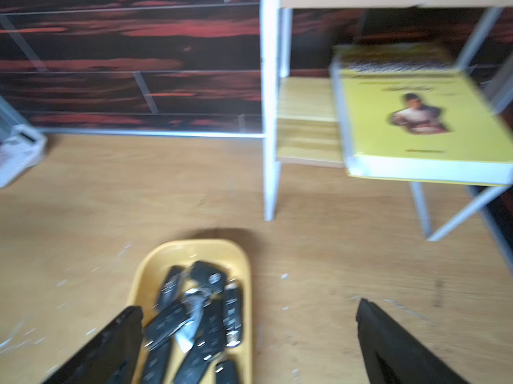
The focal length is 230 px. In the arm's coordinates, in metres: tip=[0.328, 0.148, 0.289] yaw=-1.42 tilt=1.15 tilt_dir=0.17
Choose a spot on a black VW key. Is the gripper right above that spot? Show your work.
Black VW key: at (207, 275)
Where the gripper would land: (257, 366)
Offset right in the image: about -0.078 m
Offset up in the image: about 0.112 m
Image right, in the arm's axes = (cos(yaw), sin(yaw)) = (cos(-1.42), sin(-1.42)) = (0.150, -0.989)
Image up, in the arm's axes = (-sin(yaw), cos(yaw)) = (0.989, 0.150)
Move = offset right * image right + offset up * image up = -0.078 * (0.150, -0.989) + 0.112 * (0.989, 0.150) = (0.099, 0.094) m
Goal = tip + move = (0.328, 0.148) + (0.099, 0.094) = (0.427, 0.242) m
Length of the move = sqrt(0.099^2 + 0.094^2) = 0.137 m
Lined up (within 0.02 m)? 0.137 >= 0.02, so no
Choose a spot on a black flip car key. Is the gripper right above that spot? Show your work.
Black flip car key: at (232, 296)
Where the gripper would land: (257, 366)
Offset right in the image: about -0.035 m
Offset up in the image: about 0.080 m
Image right, in the arm's axes = (cos(yaw), sin(yaw)) = (cos(-1.42), sin(-1.42)) = (0.150, -0.989)
Image up, in the arm's axes = (-sin(yaw), cos(yaw)) = (0.989, 0.150)
Move = offset right * image right + offset up * image up = -0.035 * (0.150, -0.989) + 0.080 * (0.989, 0.150) = (0.074, 0.047) m
Goal = tip + move = (0.328, 0.148) + (0.074, 0.047) = (0.402, 0.195) m
Length of the move = sqrt(0.074^2 + 0.047^2) = 0.088 m
Lined up (within 0.02 m)? 0.088 >= 0.02, so no
